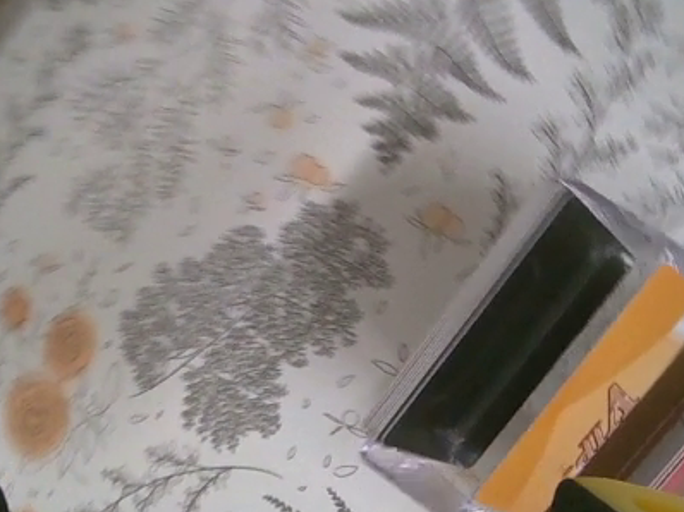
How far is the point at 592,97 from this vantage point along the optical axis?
0.256 m

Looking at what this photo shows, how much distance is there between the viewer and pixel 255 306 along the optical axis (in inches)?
11.27

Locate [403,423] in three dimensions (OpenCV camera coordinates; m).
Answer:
(0.017, 0.047, 0.190)

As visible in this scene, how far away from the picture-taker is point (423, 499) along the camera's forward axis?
202 mm

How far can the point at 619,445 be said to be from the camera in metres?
0.212

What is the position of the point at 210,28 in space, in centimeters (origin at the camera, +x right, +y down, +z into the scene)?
(-6.0, -10.4, 30.3)

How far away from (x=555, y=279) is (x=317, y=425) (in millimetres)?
124

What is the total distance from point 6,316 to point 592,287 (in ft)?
0.893

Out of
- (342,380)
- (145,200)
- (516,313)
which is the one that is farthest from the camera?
(145,200)

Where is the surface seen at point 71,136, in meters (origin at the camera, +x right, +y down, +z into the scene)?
(-0.134, -0.059, 0.320)

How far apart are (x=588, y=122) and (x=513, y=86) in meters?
0.031

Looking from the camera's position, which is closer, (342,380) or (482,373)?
(482,373)

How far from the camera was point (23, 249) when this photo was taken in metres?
0.323

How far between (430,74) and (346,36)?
0.040 m

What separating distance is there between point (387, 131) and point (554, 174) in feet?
0.216

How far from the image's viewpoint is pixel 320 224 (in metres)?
0.281

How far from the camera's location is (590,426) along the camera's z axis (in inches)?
8.07

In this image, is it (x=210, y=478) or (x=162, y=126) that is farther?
(x=162, y=126)

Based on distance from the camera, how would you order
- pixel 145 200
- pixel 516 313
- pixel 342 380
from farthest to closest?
pixel 145 200 > pixel 342 380 > pixel 516 313

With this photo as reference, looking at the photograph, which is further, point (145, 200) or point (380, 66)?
point (145, 200)

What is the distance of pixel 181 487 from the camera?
0.949 ft

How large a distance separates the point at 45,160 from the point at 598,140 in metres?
0.251

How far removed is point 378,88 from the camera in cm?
27.9
